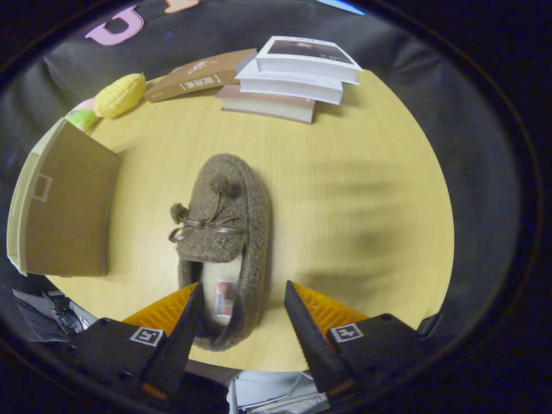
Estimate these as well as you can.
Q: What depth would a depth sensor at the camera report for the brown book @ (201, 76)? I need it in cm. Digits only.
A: 25.8
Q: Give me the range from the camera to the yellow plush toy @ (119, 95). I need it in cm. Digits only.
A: 27.0
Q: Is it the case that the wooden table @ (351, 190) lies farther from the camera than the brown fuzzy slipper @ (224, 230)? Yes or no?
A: yes
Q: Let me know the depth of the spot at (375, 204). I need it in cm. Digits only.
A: 23.2
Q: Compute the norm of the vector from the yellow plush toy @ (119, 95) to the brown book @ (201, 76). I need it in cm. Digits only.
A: 25.9
